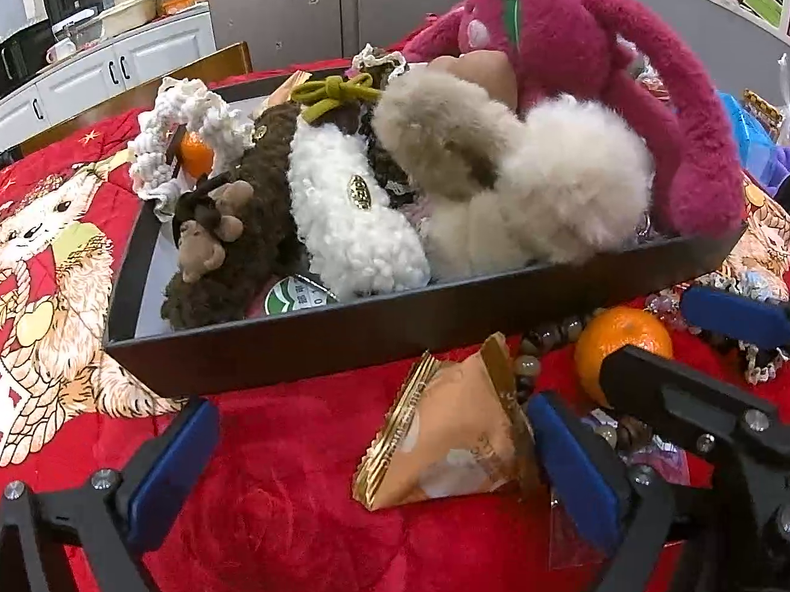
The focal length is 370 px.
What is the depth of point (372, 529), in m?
0.095
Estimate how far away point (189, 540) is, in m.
0.088
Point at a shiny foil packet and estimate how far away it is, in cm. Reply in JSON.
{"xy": [454, 434], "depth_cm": 8.9}
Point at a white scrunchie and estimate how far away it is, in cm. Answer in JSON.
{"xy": [363, 252], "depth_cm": 10.2}
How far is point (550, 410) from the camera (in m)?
0.091
